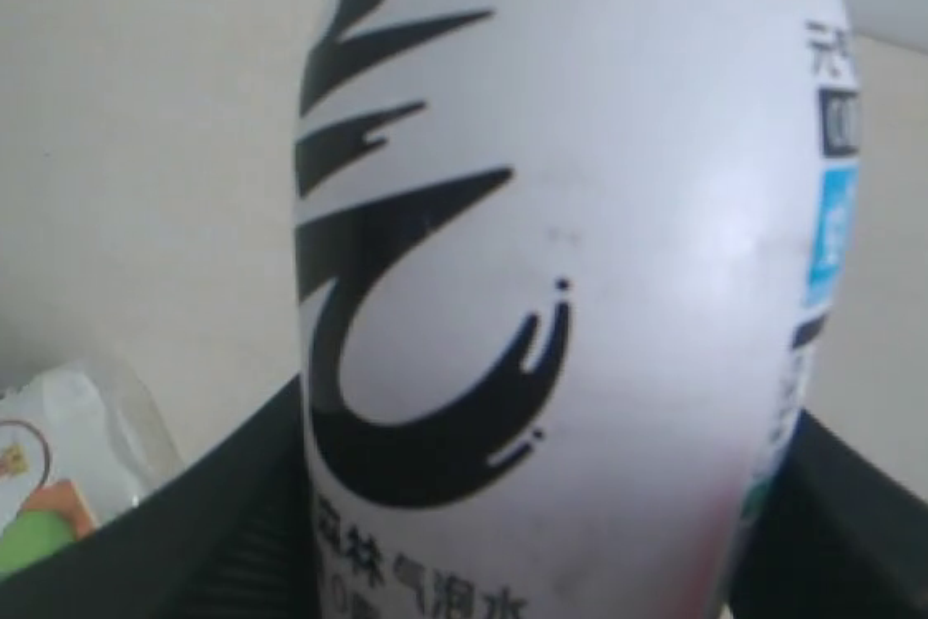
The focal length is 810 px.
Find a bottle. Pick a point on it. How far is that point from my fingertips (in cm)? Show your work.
Where the fingertips would meet: pixel (535, 421), depth ≈ 12.0 cm
Bottle: pixel (578, 132), depth ≈ 6.3 cm
Forward = object depth - fingertip depth = 6.3 - 12.0 = -5.7 cm
Right of the fingertips ≈ 0.3 cm
Down from the fingertips ≈ -3.8 cm
Straight-line distance = sqrt(forward^2 + right^2 + down^2) = sqrt((-5.7)^2 + 0.3^2 + (-3.8)^2) = 6.9 cm
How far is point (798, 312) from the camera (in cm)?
7.0
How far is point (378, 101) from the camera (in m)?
0.069
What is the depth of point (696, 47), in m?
0.065
